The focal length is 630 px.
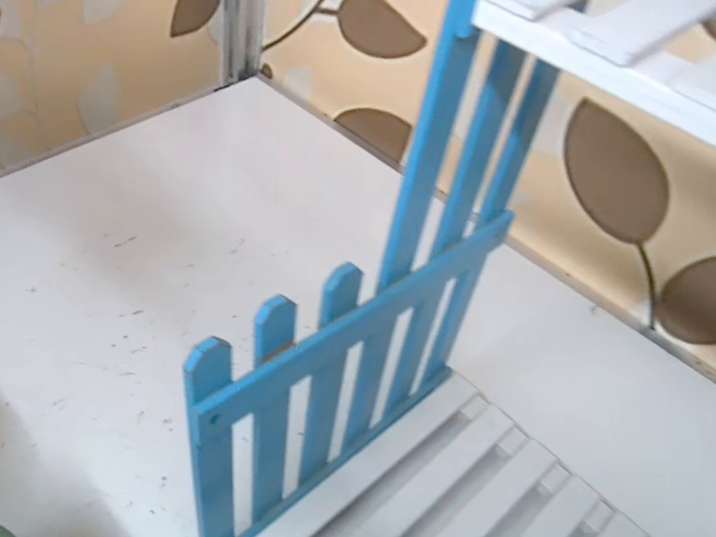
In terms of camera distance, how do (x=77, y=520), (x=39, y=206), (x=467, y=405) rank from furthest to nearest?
(x=39, y=206), (x=467, y=405), (x=77, y=520)

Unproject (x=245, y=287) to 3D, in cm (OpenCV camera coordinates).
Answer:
(-9.3, 1.5, 50.1)

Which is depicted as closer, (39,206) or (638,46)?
(638,46)

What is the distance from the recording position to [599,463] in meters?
0.440

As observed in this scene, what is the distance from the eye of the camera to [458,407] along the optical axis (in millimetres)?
432

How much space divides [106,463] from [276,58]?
0.488 m

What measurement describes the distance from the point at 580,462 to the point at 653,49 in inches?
11.85

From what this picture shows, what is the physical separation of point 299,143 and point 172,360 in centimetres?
29.8

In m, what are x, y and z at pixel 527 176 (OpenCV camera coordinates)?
(0.138, -0.068, 0.572)

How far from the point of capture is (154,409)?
40.2 cm

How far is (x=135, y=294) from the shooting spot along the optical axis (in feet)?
1.549

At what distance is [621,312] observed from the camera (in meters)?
0.559

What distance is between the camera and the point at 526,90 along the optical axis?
12.35 inches

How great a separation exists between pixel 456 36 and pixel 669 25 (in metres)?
0.063

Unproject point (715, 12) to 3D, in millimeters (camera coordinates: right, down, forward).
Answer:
(116, -77, 239)

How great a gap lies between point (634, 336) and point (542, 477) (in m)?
0.175

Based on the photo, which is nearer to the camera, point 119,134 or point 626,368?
point 626,368

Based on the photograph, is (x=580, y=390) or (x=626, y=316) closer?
(x=580, y=390)

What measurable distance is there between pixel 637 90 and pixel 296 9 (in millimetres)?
545

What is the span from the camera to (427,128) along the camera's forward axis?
0.841 feet

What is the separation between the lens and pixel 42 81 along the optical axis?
1.944 feet

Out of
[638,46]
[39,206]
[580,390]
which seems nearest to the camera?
[638,46]

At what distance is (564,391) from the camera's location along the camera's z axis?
0.480 meters
